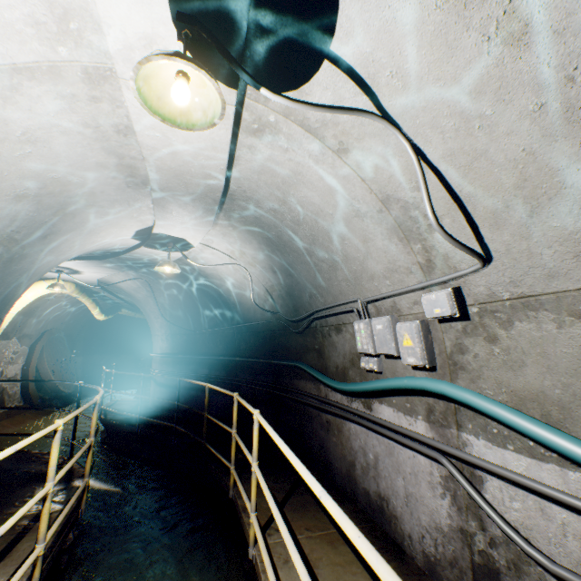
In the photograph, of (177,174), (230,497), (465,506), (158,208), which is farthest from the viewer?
(230,497)

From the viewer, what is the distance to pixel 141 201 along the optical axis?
12.9 feet

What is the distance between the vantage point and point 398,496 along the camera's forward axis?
9.63 ft

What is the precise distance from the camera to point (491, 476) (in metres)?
2.03

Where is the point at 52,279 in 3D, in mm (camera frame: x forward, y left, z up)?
(8062, 6614, 315)

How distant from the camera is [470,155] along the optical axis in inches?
68.8

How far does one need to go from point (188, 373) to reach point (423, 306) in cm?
722

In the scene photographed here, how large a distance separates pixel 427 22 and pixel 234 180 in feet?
7.81

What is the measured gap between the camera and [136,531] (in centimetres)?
462

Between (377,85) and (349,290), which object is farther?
(349,290)

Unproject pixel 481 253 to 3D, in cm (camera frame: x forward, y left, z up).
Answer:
(197, -130, 25)

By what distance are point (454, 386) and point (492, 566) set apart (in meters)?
1.19

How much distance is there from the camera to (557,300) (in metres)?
1.63

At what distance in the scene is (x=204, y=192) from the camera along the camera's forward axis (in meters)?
3.54

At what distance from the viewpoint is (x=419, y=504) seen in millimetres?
2660

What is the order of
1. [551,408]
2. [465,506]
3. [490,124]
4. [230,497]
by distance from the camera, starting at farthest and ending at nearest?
[230,497], [465,506], [551,408], [490,124]

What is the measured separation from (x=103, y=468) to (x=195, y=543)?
13.1ft

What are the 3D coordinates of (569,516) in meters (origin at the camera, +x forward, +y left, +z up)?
(1.60, -1.54, -1.25)

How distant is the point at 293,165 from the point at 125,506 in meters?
6.51

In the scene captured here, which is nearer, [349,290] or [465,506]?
[465,506]

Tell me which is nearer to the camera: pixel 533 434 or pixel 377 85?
pixel 533 434

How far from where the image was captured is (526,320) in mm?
1798

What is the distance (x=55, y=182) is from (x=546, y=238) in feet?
13.5
